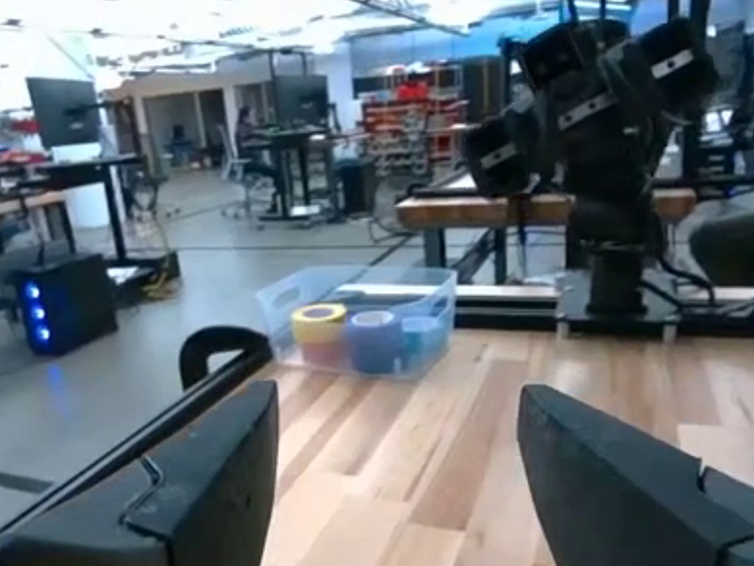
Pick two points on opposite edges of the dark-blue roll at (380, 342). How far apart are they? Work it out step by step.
Real span ≈ 5.8 cm
Opposite edges: (348, 342), (403, 342)
Apparent span = 403 - 348 = 55 px
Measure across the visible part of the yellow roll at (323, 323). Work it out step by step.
Real span ≈ 5.7 cm
Opposite edges: (292, 323), (345, 323)
Apparent span = 345 - 292 = 53 px
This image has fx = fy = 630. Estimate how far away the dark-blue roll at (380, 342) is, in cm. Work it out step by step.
Distance = focal length · real span / apparent span = 630 · 5.8 / 55 = 66.4 cm
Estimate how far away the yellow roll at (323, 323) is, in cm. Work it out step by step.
Distance = focal length · real span / apparent span = 630 · 5.7 / 53 = 67.8 cm
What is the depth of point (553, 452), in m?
0.092
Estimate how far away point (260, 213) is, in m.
5.675
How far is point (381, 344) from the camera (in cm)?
65.4
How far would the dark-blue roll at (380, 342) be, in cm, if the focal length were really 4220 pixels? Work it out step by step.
Distance = focal length · real span / apparent span = 4220 · 5.8 / 55 = 445.0 cm
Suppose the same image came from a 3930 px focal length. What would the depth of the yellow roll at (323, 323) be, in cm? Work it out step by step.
Distance = focal length · real span / apparent span = 3930 · 5.7 / 53 = 422.7 cm
